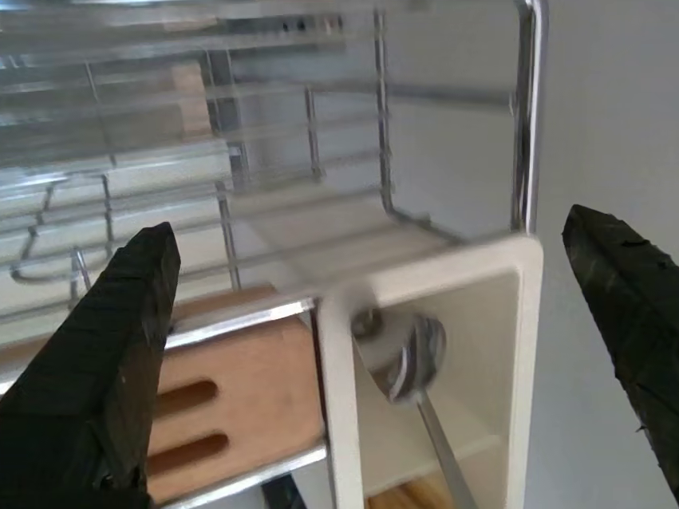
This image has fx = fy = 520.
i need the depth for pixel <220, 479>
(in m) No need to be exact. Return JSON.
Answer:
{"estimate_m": 0.15}
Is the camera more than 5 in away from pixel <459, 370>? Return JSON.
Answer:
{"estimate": true}
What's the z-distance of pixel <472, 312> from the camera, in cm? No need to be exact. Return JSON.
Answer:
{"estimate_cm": 19}
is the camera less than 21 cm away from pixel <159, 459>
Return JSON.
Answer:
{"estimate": true}
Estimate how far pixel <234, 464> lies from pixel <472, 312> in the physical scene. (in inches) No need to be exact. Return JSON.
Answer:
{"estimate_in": 4}
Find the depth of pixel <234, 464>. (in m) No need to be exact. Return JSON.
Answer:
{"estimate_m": 0.15}
